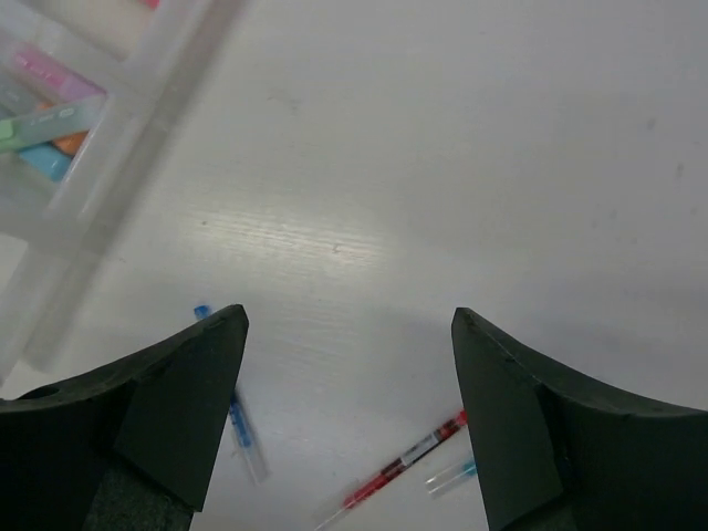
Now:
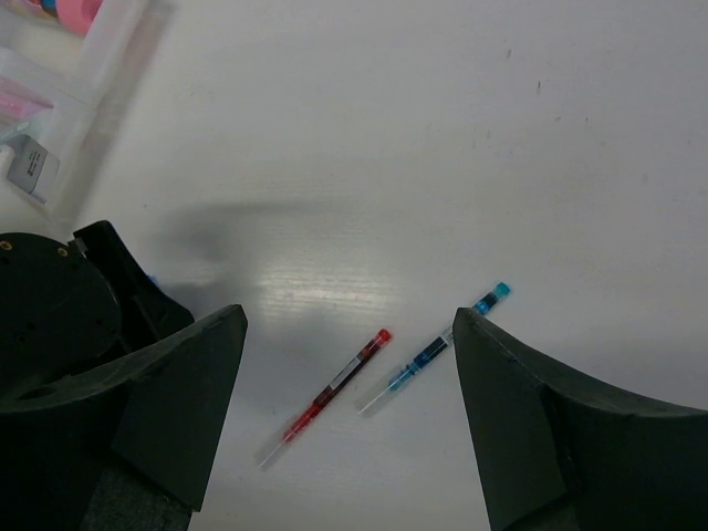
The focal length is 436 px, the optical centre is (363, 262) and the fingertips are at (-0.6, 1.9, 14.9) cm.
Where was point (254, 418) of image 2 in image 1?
[314, 478]
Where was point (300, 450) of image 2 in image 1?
[360, 514]
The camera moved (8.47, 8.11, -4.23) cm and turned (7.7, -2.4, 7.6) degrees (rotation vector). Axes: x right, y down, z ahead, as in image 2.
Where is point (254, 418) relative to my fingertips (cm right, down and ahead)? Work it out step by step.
In image 1: (314, 478)
Lens distortion: small
Without the rotation = (314, 478) rotated by (-7.7, 2.4, -7.6) degrees = (364, 560)
Disparity in y = 560 − 418 = 142 px
Pixels from centre = 560 − 262 = 298 px
Depth = (focal length × move down − pixels from centre × move ahead) / disparity = (436 × 8.11 − 298 × (-4.23)) / 142 = (3535.96 − (-1260.54)) / 142 = 4796.5 / 142 = 33.8 cm
Right of the camera = (x − centre x) × depth / focal length = (254 − 363) × 33.8 / 436 = -8.4 cm
Down from the camera = (y − centre y) × depth / focal length = (418 − 262) × 33.8 / 436 = 12.1 cm
From the fingertips = (right, down, depth) − fingertips = (-8.4, 12.1, 33.8) − (-0.6, 1.9, 14.9) = (-7.8, 10.2, 18.9) cm
Is that point where the fingertips would close? no
